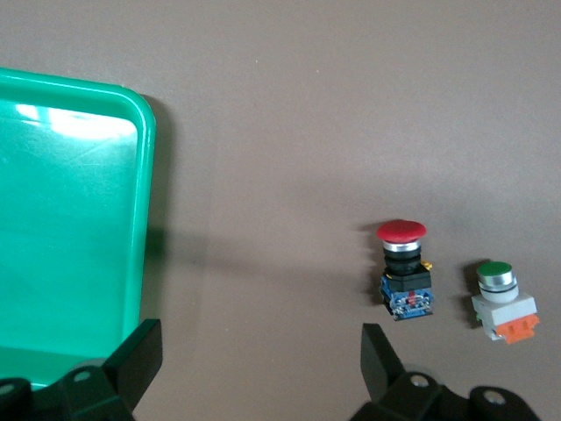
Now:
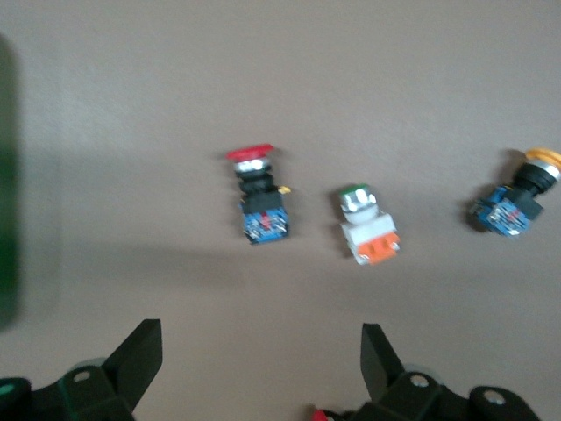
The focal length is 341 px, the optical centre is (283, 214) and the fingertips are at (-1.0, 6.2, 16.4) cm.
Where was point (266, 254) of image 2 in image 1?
[405, 328]
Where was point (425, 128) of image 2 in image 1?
out of view
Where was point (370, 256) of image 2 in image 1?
[508, 336]
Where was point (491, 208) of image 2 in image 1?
out of view
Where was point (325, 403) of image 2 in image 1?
out of view
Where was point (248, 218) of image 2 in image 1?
[396, 296]
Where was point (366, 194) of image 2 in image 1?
[511, 277]
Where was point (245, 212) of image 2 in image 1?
[394, 290]
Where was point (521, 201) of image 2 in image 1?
out of view
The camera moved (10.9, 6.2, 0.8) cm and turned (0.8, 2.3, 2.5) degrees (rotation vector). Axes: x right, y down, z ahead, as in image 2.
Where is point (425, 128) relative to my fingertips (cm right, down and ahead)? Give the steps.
In image 1: out of view, so can't triangulate
Depth by eye ~ 29.3 cm
Right of the camera = (x - centre x) * depth / focal length = (425 - 283) * 29.3 / 341 = 12.2 cm
Down from the camera = (y - centre y) * depth / focal length = (128 - 214) * 29.3 / 341 = -7.4 cm
Offset = (right, down, depth) - fingertips = (12.2, -7.4, 29.3) - (-1.0, 6.2, 16.4) = (13.2, -13.6, 12.9) cm
Between the fingers? no
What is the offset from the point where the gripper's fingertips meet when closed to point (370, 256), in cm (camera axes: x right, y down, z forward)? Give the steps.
In image 1: (508, 336)
Lens distortion: small
With the camera's turn undone = (508, 336) rotated by (-0.8, -2.3, -2.5) degrees = (495, 329)
Disparity in x = 495 - 370 = 125 px
Pixels from centre = 495 - 283 = 212 px
Depth = (focal length * move right - pixels from centre * move ahead) / disparity = (341 * 10.9 - 212 * 0.8) / 125 = (3716.9 - 169.6) / 125 = 3547.3 / 125 = 28.4 cm
Right of the camera = (x - centre x) * depth / focal length = (370 - 283) * 28.4 / 341 = 7.2 cm
Down from the camera = (y - centre y) * depth / focal length = (256 - 214) * 28.4 / 341 = 3.5 cm
Offset = (right, down, depth) - fingertips = (7.2, 3.5, 28.4) - (-1.0, 6.2, 16.4) = (8.2, -2.7, 12.0) cm
Between the fingers? no
